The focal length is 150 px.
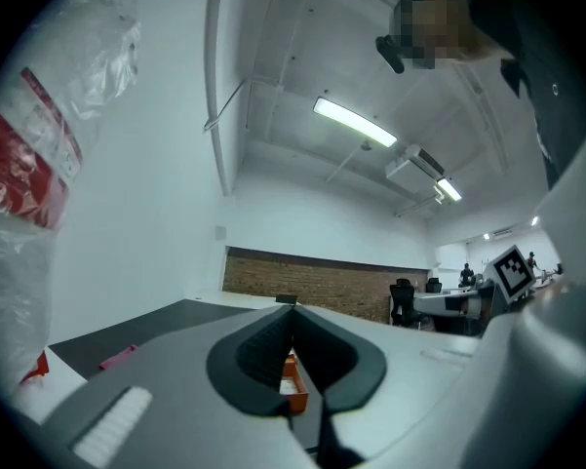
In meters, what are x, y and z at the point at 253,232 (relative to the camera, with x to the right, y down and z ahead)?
(-0.593, -0.030, 2.141)

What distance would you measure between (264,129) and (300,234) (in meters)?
1.736

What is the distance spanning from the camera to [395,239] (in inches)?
119.14

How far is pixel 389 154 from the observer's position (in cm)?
213.8

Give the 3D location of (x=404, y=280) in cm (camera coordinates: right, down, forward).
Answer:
(183.7, 75.3, 205.3)

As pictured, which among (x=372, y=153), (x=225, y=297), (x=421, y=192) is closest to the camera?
(x=225, y=297)

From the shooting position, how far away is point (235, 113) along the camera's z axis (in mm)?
1230

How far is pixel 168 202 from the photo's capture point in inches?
26.02

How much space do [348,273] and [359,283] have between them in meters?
0.314

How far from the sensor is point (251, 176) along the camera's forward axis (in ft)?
7.735

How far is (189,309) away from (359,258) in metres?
2.631

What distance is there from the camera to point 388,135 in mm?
1445

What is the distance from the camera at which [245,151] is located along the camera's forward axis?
231.7 cm

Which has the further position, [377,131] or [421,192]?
[421,192]

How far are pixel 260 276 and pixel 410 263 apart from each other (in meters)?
3.436

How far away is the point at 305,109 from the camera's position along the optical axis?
63.14 inches

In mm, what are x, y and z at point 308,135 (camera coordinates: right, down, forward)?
(251, -1572, 2069)

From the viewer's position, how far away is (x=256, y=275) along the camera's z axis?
2.131 metres

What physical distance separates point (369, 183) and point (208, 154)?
2914 millimetres

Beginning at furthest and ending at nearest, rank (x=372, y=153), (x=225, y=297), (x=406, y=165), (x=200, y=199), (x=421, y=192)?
(x=421, y=192) > (x=372, y=153) > (x=406, y=165) > (x=225, y=297) > (x=200, y=199)

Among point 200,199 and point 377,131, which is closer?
point 200,199

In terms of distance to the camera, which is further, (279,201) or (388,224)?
(388,224)

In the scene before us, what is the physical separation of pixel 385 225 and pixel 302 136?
2.543 metres
